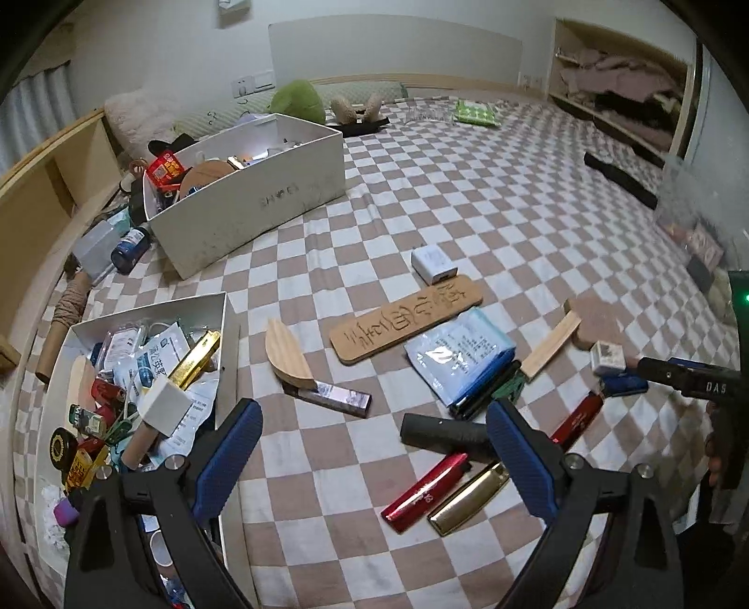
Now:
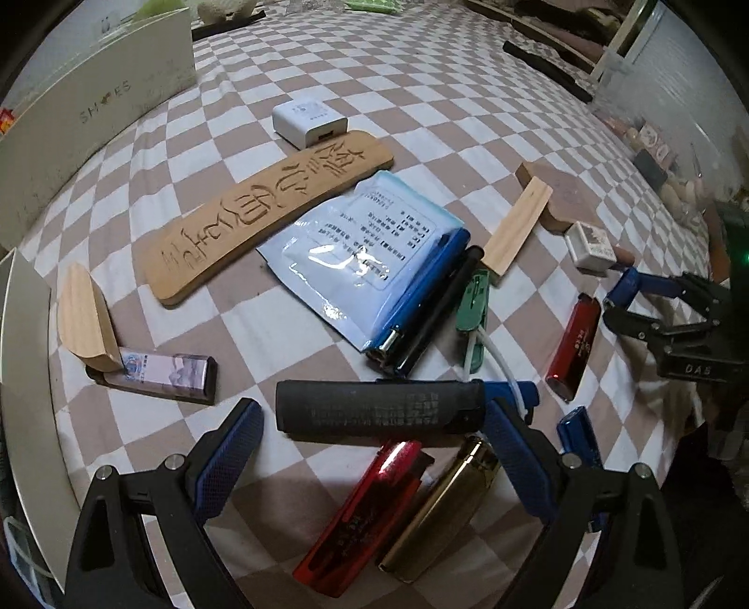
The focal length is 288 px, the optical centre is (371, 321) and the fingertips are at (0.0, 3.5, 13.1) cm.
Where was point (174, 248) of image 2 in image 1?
[352, 333]
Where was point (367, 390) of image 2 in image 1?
[446, 423]
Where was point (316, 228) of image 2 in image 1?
[434, 340]
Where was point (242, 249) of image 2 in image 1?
[393, 343]
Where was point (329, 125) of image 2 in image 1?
[446, 272]
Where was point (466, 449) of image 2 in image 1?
[491, 465]
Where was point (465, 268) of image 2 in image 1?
[508, 372]
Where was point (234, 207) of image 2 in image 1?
[389, 318]
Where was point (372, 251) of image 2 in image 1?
[461, 357]
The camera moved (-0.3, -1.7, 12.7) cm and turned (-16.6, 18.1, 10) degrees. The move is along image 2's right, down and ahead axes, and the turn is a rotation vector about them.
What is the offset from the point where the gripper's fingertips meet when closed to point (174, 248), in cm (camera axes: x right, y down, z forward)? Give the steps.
Match in image 1: (352, 333)
Lens distortion: too large to triangulate
Depth by eye: about 12.3 cm
Right of the camera: about -10.5 cm
Down from the camera: about -3.9 cm
Offset = (right, down, depth) - fingertips = (-10.5, -3.9, 12.3) - (0.0, 3.5, 13.1) = (-10.5, -7.4, -0.8) cm
Between the fingers? no
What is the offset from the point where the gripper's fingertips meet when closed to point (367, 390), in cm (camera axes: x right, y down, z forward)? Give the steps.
Match in image 1: (446, 423)
Lens distortion: too large to triangulate
Depth by eye: about 10.4 cm
Right of the camera = (x - centre x) * depth / focal length = (367 - 371) * 10.4 / 288 = -0.1 cm
Down from the camera = (y - centre y) * depth / focal length = (390 - 321) * 10.4 / 288 = 2.5 cm
Offset = (right, down, depth) - fingertips = (-0.1, 2.5, 10.4) - (0.0, 3.5, 13.1) = (-0.1, -1.0, -2.7) cm
Between the fingers? maybe
